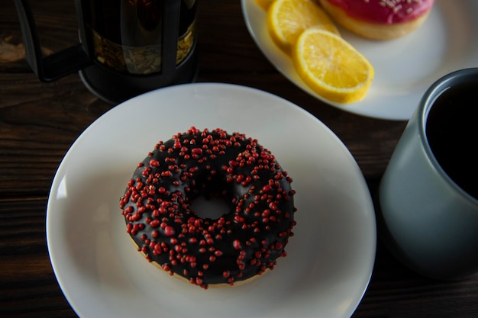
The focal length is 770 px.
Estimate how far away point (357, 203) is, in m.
0.424
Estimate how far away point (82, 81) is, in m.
0.478
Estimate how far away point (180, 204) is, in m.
0.402
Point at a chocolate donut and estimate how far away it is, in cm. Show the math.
Position in the image: (207, 236)
Edges: (124, 193), (294, 222)
Size in pixels = √((294 - 124)² + (222 - 193)²) = 172 px
Actual size ≈ 8.9 cm
Distance from the camera = focal length · actual size / size in pixels = 770 · 8.9 / 172 = 39.8 cm
